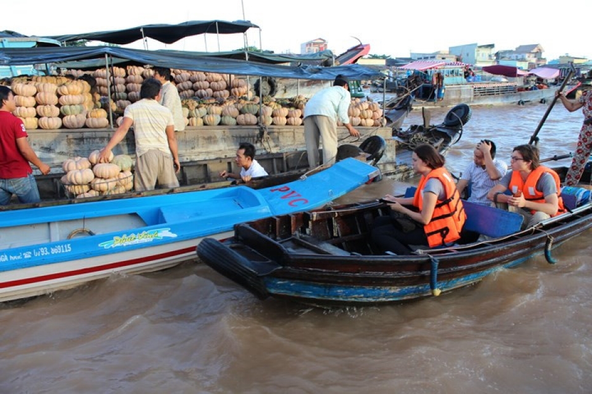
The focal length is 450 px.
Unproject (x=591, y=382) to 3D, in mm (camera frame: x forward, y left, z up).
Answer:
(3592, -2364, -1489)

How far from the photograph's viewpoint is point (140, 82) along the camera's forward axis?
38.5 ft

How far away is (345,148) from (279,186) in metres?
2.11

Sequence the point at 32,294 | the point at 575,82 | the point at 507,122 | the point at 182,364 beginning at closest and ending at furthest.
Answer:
the point at 182,364, the point at 32,294, the point at 507,122, the point at 575,82

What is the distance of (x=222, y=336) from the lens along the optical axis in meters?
4.10

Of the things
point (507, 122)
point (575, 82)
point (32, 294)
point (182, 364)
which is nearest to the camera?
point (182, 364)

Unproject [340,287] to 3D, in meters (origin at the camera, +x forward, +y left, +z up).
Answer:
(4.00, -0.40, -0.81)

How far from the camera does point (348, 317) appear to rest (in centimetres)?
441

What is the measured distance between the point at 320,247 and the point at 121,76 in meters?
9.63

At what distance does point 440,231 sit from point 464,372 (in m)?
1.33

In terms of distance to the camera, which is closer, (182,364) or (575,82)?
(182,364)

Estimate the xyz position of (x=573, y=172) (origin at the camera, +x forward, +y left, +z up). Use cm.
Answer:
(778, -481, 42)

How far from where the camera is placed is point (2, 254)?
4.27 metres

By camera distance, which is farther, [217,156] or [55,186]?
[217,156]

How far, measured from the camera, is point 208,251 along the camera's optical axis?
405 centimetres

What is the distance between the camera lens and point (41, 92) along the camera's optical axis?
8.40m

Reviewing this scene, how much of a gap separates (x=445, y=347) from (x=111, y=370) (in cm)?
291

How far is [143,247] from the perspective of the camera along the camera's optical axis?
495cm

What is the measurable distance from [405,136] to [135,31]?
9.56 meters

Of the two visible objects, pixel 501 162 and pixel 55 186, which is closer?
pixel 501 162

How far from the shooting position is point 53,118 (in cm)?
849

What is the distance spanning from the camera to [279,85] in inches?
710

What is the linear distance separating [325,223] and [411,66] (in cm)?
3197
